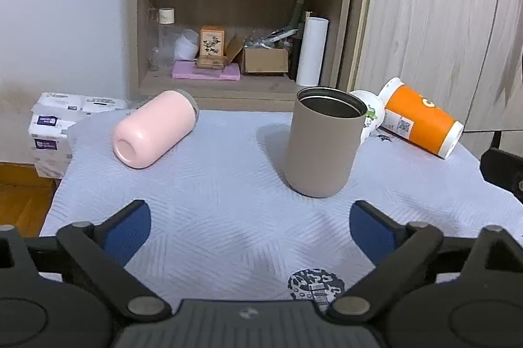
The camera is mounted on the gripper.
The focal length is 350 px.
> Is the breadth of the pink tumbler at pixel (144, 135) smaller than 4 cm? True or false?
false
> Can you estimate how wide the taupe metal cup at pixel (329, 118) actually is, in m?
0.072 m
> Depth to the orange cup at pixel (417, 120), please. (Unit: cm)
47.4 cm
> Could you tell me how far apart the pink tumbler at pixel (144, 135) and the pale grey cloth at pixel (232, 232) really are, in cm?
14.3 cm
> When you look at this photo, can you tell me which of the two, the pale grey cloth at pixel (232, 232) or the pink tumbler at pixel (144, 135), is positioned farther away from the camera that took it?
the pink tumbler
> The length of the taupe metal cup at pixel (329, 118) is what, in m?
0.121 m
